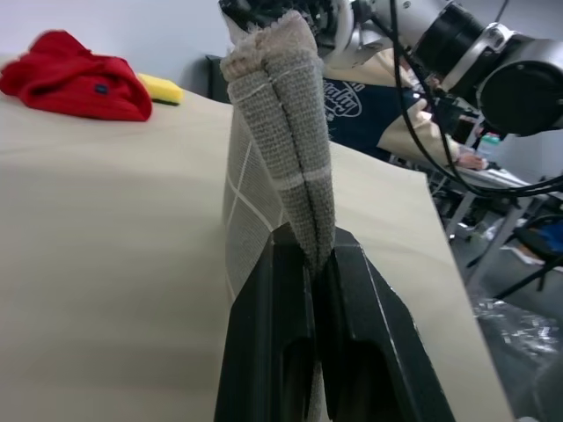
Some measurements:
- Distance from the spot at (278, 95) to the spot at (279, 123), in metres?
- 0.005 metres
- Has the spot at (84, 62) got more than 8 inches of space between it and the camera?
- yep
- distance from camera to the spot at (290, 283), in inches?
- 2.5 inches
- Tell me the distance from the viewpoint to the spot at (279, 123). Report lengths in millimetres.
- 66 millimetres
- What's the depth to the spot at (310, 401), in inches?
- 2.6 inches
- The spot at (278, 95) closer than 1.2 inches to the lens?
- nope
